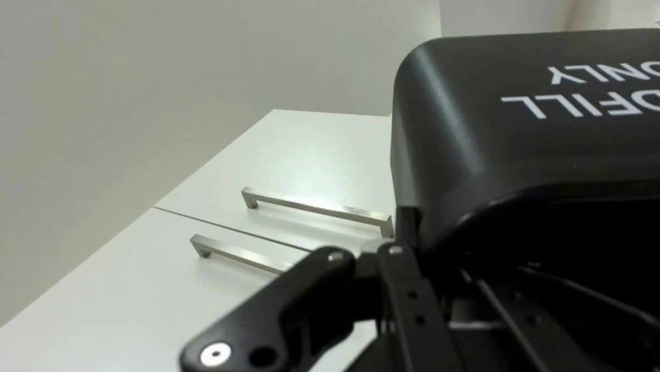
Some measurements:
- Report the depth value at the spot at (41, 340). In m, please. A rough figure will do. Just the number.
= 0.48
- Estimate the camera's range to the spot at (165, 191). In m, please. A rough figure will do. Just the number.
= 0.69
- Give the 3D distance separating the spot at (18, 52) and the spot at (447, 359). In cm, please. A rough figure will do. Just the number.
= 62
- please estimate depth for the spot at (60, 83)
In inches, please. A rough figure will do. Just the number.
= 21
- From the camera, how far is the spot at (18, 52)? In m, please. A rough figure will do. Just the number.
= 0.50
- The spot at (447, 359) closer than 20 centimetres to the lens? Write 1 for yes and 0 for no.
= 1
